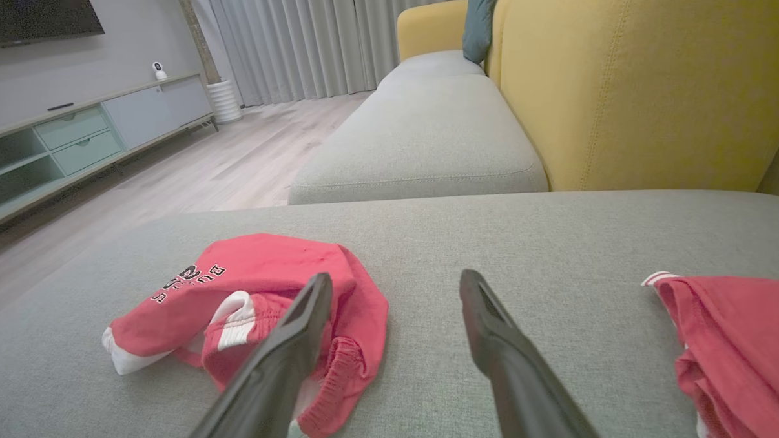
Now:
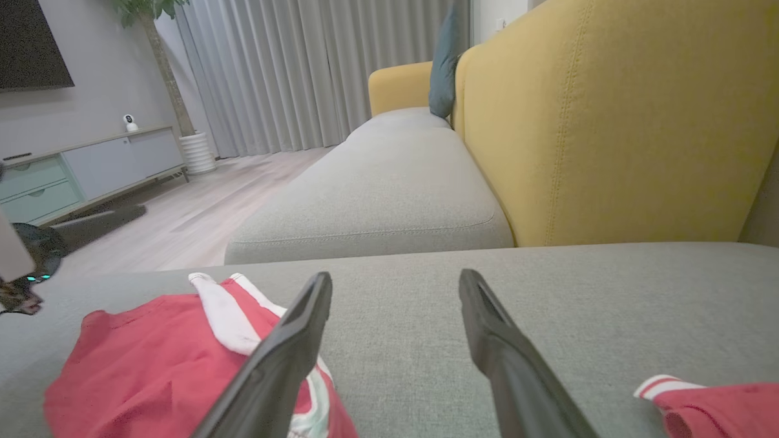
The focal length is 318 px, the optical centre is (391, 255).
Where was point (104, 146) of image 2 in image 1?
[139, 95]
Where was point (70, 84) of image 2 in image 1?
[100, 31]
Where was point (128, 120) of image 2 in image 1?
[157, 68]
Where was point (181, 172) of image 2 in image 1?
[209, 121]
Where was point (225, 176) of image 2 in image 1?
[252, 124]
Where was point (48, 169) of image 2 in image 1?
[90, 119]
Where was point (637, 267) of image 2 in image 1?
[657, 207]
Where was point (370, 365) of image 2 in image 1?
[450, 268]
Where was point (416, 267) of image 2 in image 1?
[472, 205]
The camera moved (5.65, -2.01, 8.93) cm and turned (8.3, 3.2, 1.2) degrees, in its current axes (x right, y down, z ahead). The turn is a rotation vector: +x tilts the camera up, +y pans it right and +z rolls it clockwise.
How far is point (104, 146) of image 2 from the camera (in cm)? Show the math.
Match in image 1: (139, 95)
Lens distortion: too large to triangulate
Depth by eye ≈ 209.1 cm
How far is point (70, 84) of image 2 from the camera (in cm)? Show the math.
Match in image 1: (100, 31)
Lens distortion: too large to triangulate
Depth by eye ≈ 211.5 cm
